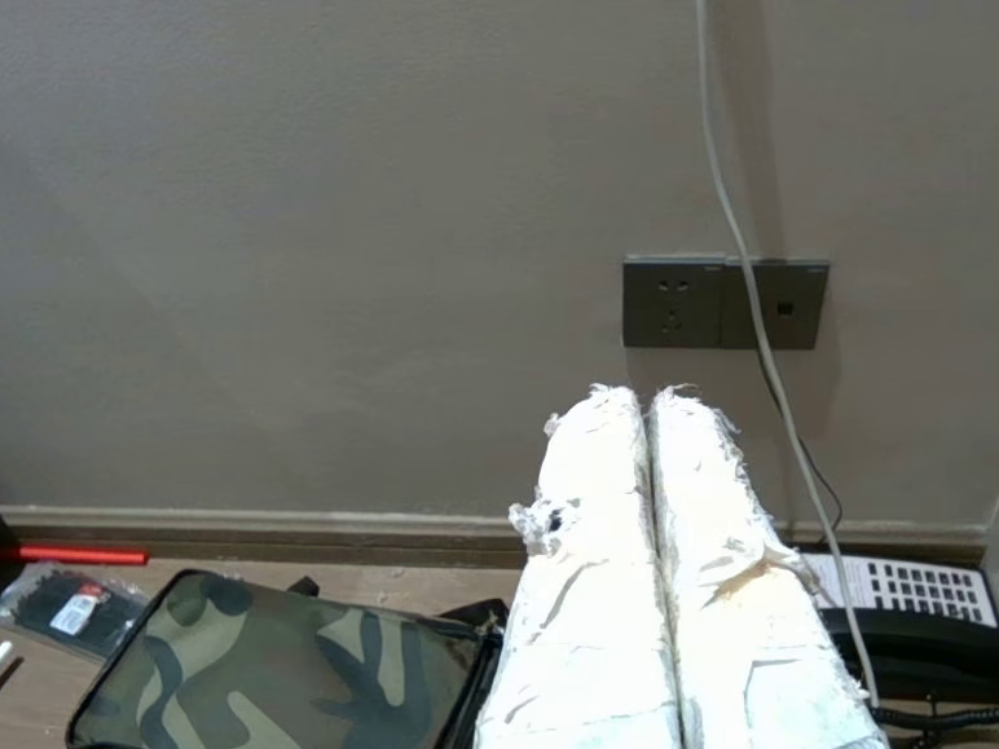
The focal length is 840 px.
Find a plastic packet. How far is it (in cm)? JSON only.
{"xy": [76, 606], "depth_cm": 96.9}
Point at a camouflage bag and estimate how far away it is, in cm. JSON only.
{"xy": [284, 703], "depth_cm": 67.5}
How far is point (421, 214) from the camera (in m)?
0.704
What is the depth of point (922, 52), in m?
0.588
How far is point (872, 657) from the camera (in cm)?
82.2
